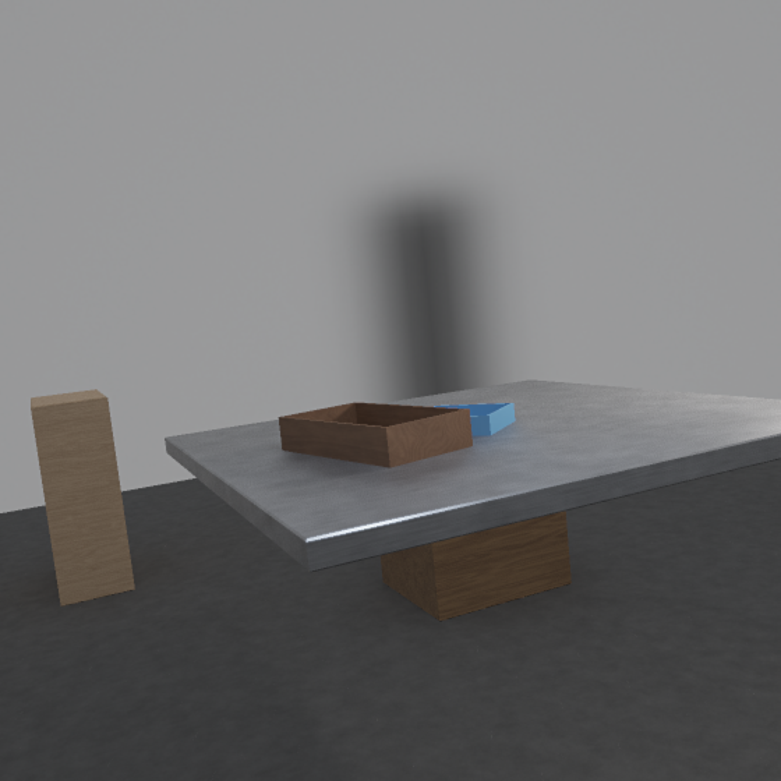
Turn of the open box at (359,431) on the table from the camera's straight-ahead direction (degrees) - 38 deg
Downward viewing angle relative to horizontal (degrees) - 6 deg
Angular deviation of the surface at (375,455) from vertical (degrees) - 0 deg
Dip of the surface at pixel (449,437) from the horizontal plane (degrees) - 90 deg
